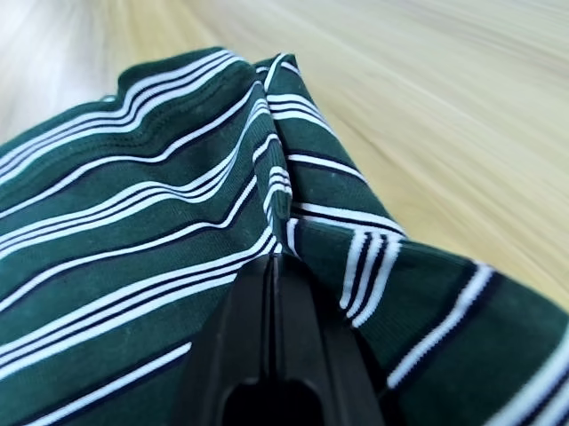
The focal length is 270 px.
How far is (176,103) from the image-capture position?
14.7cm

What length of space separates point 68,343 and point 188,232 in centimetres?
5.9

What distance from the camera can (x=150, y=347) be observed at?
0.313ft

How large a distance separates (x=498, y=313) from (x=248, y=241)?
0.08 m

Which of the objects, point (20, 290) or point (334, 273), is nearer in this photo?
point (334, 273)

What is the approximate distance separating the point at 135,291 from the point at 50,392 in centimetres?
4.1

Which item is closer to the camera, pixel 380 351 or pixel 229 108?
pixel 380 351

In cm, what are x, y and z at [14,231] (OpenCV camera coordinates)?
(-12.8, 0.1, 12.8)

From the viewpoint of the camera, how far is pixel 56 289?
0.11 m

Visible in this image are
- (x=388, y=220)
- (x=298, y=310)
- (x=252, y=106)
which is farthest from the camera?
(x=252, y=106)

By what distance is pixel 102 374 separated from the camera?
0.306ft

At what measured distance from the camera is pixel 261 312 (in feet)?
0.21

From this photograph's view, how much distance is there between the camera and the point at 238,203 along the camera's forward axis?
4.54 inches

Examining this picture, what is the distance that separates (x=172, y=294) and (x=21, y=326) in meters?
0.06

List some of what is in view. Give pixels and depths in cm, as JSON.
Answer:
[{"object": "T-shirt", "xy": [133, 266], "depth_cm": 11.0}]

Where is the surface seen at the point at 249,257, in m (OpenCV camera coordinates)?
(-0.012, 0.011, 0.103)

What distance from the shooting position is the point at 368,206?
94 millimetres

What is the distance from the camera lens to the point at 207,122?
142 millimetres
